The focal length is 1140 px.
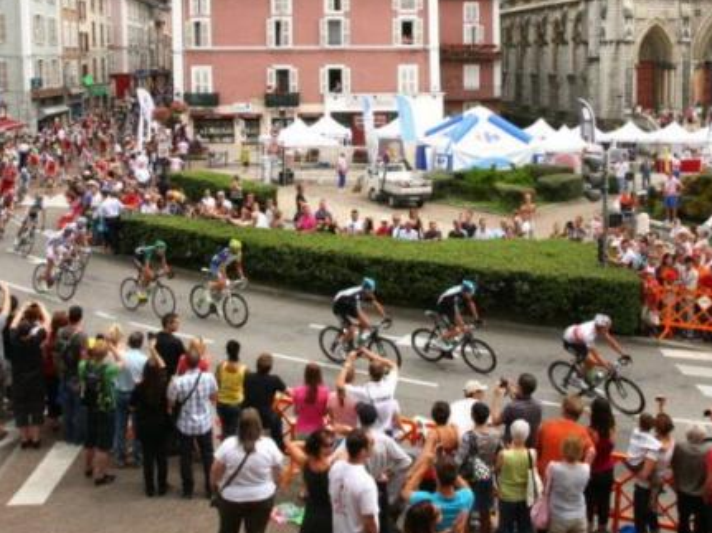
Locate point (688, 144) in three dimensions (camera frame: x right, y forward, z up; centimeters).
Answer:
(1296, 4377, 477)

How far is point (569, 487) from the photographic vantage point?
9511 mm

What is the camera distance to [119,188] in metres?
31.0

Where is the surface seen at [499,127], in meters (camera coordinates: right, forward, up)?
(4.76, 37.41, 4.60)

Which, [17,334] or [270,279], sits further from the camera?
[270,279]

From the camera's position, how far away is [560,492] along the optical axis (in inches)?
376

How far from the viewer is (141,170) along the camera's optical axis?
35816 mm

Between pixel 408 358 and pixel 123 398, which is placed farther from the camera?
pixel 408 358

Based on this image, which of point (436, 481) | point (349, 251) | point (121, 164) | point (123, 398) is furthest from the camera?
point (121, 164)

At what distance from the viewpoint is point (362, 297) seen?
1735cm

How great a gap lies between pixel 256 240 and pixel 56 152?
24706mm

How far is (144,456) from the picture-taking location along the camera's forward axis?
12.1 m

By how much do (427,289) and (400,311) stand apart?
80 centimetres

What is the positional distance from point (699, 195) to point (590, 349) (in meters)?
17.5

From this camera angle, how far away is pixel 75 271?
23.0m

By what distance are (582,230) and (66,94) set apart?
4820 cm

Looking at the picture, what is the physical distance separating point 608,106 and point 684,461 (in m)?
66.7

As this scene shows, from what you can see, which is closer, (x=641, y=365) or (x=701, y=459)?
(x=701, y=459)

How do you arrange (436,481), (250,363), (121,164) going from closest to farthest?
(436,481)
(250,363)
(121,164)

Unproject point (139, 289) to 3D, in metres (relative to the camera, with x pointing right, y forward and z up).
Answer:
(-4.07, 21.65, -0.43)

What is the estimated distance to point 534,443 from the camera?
10.9 metres

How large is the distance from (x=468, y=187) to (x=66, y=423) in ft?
88.2

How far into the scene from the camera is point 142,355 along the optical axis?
12402mm
